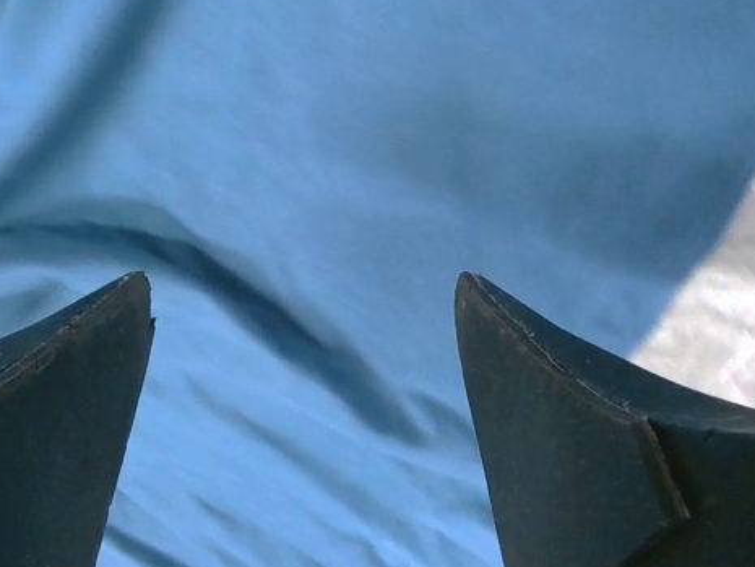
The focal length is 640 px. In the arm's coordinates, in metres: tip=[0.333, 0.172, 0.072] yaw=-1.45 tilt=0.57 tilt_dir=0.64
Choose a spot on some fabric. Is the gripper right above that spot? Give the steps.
Fabric: at (302, 75)
Where the gripper would land: (365, 204)
Error right in the picture ~ -0.020 m
Error up in the picture ~ 0.039 m
Picture right, in the arm's axes = (cos(yaw), sin(yaw)) = (cos(-1.45), sin(-1.45)) = (0.121, -0.993)
Picture up, in the arm's axes = (-sin(yaw), cos(yaw)) = (0.993, 0.121)
Move = error right * picture right + error up * picture up = -0.020 * (0.121, -0.993) + 0.039 * (0.993, 0.121) = (0.036, 0.025) m
Target = tip + move = (0.333, 0.172) + (0.036, 0.025) = (0.369, 0.197) m
Distance to move = sqrt(0.036**2 + 0.025**2) = 0.044 m
Lined up (within 0.02 m)? 0.044 >= 0.02, so no
